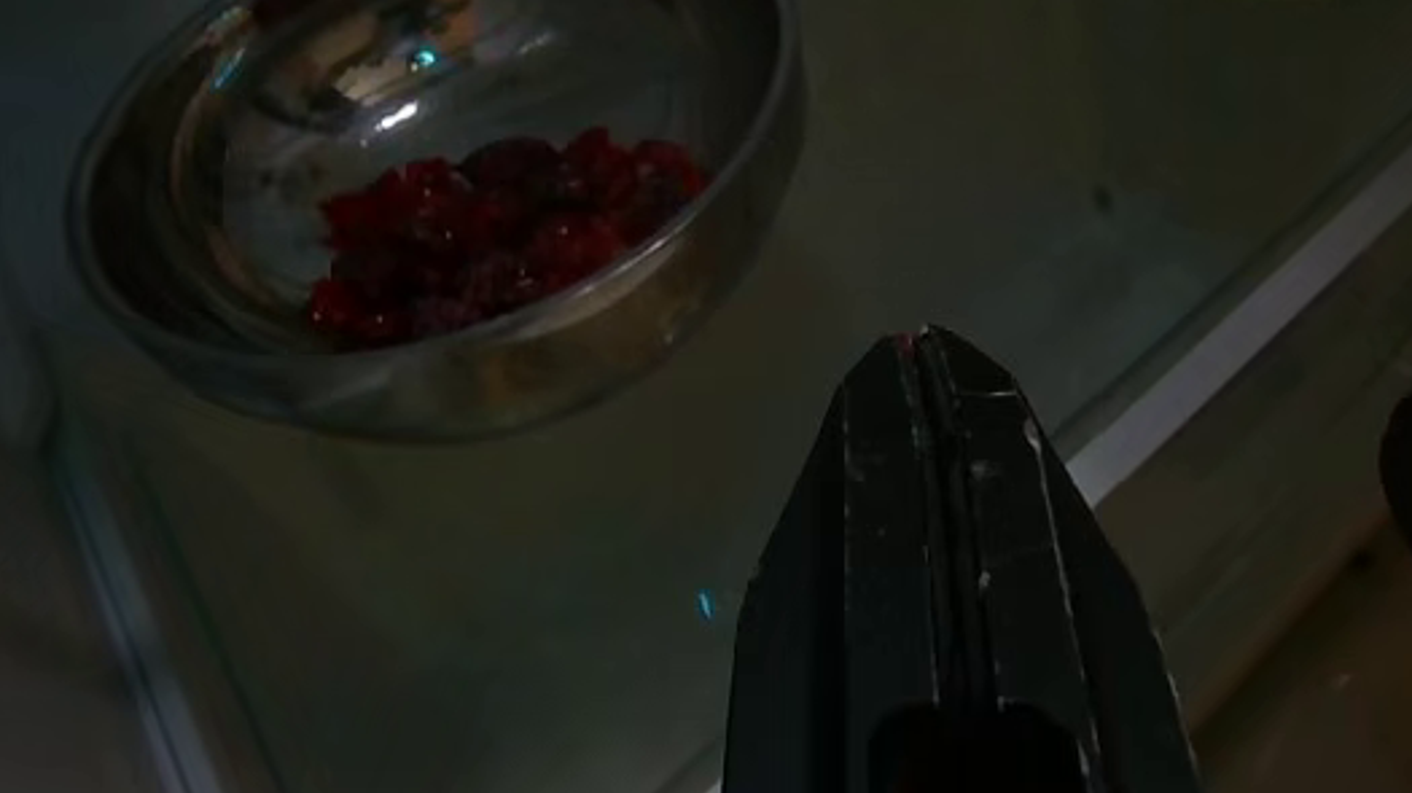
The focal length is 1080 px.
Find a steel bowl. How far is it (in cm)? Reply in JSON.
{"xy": [472, 17], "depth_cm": 30.5}
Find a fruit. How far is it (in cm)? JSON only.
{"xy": [447, 245], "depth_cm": 28.2}
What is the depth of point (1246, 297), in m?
0.280
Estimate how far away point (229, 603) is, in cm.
27.1
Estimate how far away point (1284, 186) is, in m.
0.310
